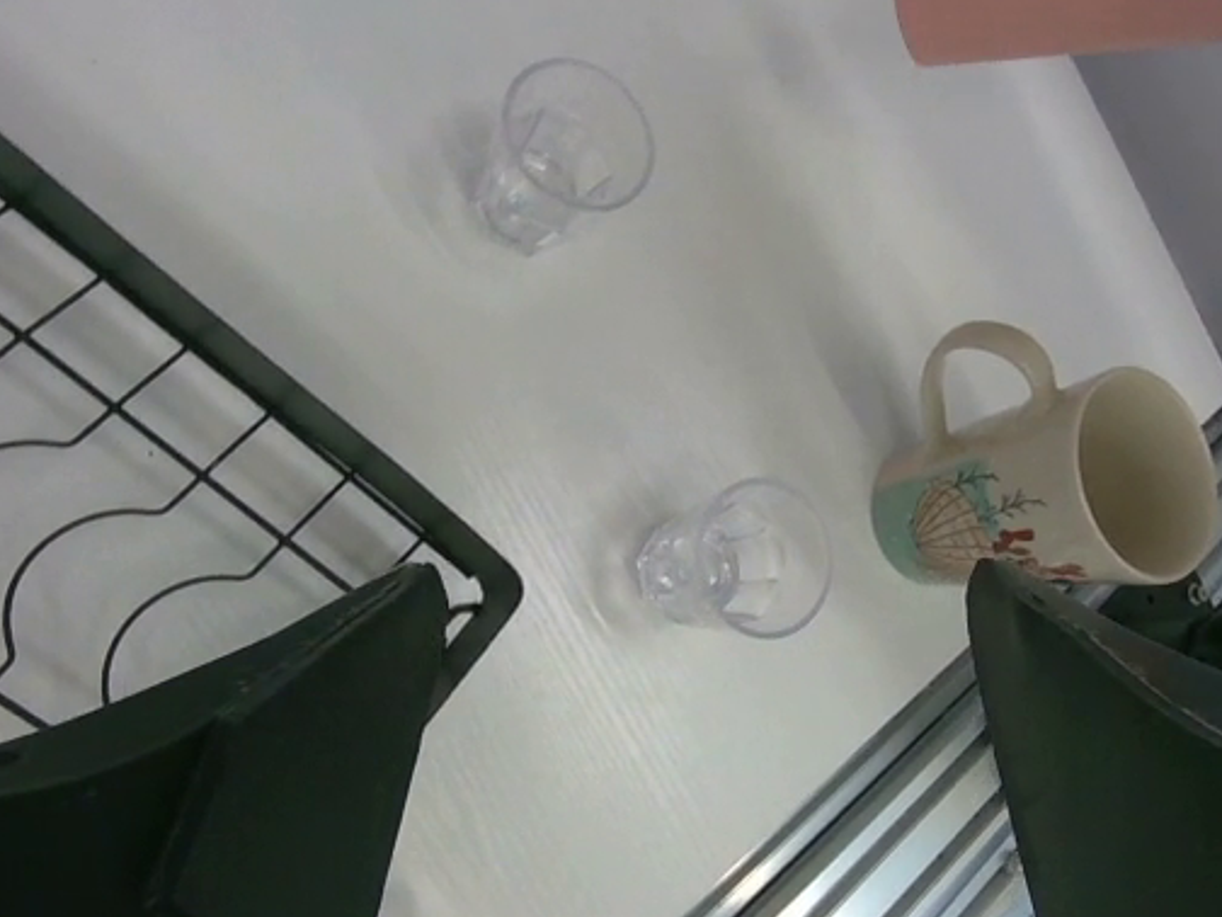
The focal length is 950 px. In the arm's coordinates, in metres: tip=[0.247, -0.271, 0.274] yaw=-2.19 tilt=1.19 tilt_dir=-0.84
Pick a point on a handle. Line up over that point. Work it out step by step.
Handle: pixel (1000, 340)
Where the gripper would land: (389, 665)
Gap right in the picture ≈ 0.217 m
Gap up in the picture ≈ 0.136 m
Picture right, in the arm's axes = (cos(yaw), sin(yaw)) = (cos(-2.19), sin(-2.19)) = (-0.580, -0.814)
Picture up, in the arm's axes = (-sin(yaw), cos(yaw)) = (0.814, -0.580)
Move = gap right · picture right + gap up · picture up = 0.217 · (-0.580, -0.814) + 0.136 · (0.814, -0.580) = (-0.015, -0.256) m
New position = tip + move = (0.247, -0.271) + (-0.015, -0.256) = (0.232, -0.527) m
Distance to move = √((-0.015)² + (-0.256)²) = 0.256 m
Lined up before moving (within 0.02 m)? 0.256 ≥ 0.02, so no
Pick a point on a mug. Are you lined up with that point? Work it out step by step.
Mug: pixel (1041, 505)
Where the gripper would land: (389, 665)
Gap right in the picture ≈ 0.235 m
Gap up in the picture ≈ 0.067 m
Picture right, in the arm's axes = (cos(yaw), sin(yaw)) = (cos(-2.19), sin(-2.19)) = (-0.580, -0.814)
Picture up, in the arm's axes = (-sin(yaw), cos(yaw)) = (0.814, -0.580)
Move = gap right · picture right + gap up · picture up = 0.235 · (-0.580, -0.814) + 0.067 · (0.814, -0.580) = (-0.082, -0.230) m
New position = tip + move = (0.247, -0.271) + (-0.082, -0.230) = (0.165, -0.501) m
Distance to move = √((-0.082)² + (-0.230)²) = 0.244 m
Lined up (within 0.02 m)? 0.244 ≥ 0.02, so no
